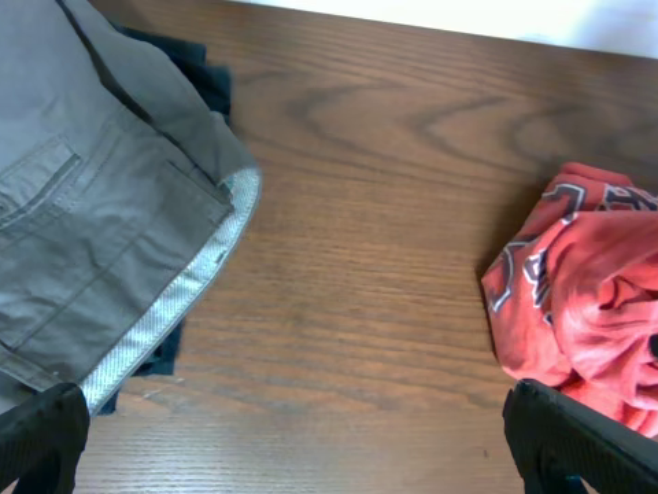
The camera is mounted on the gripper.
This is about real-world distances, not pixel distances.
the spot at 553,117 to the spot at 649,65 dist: 0.142 metres
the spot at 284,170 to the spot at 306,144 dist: 0.031 metres
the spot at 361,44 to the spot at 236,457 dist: 0.373 metres
